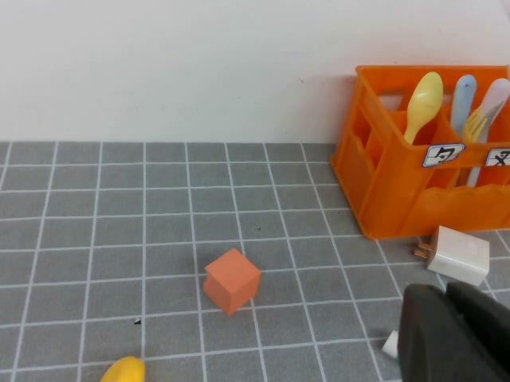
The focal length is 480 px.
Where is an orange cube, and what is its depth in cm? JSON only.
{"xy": [231, 284], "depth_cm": 42.9}
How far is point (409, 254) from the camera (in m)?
0.532
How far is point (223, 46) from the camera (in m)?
0.530
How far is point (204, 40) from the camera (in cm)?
52.3
